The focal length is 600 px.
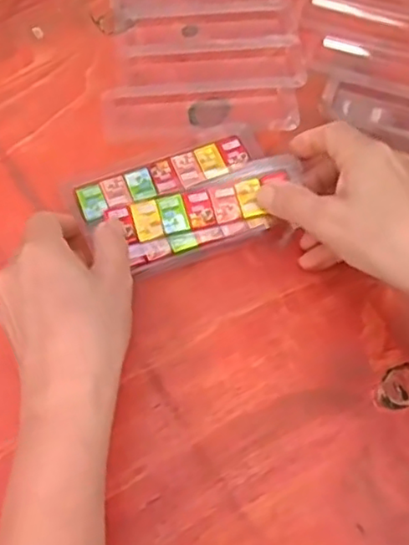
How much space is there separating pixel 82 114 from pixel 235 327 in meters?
0.19

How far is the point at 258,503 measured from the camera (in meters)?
0.33

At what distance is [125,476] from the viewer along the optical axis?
333mm

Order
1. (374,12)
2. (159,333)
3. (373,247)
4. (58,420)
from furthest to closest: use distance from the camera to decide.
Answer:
(374,12) → (159,333) → (373,247) → (58,420)

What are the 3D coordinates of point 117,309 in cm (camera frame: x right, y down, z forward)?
(-4.4, 1.9, 30.3)

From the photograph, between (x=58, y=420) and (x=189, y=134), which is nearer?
(x=58, y=420)

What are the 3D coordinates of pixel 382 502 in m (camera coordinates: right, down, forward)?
(0.098, 0.127, 0.331)

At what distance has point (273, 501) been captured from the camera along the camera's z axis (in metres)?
0.33

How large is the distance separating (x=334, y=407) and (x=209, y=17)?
0.32 metres

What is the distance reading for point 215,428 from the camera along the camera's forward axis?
34.6cm

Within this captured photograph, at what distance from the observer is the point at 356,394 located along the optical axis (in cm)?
35.7

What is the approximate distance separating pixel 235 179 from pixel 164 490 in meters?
0.20

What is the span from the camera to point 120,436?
341 millimetres

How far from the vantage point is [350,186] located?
13.27 inches

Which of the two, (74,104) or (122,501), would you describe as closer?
(122,501)

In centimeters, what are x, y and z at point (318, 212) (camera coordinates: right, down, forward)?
(6.3, -3.3, 34.0)

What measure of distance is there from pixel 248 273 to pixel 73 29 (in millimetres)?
243

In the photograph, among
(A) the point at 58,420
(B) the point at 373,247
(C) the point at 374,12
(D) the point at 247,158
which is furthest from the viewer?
(C) the point at 374,12

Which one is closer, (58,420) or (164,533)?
(58,420)

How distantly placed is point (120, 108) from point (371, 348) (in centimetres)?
24.0

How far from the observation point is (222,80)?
1.487 ft

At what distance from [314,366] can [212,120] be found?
0.19m

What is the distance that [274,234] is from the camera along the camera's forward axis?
0.40 m
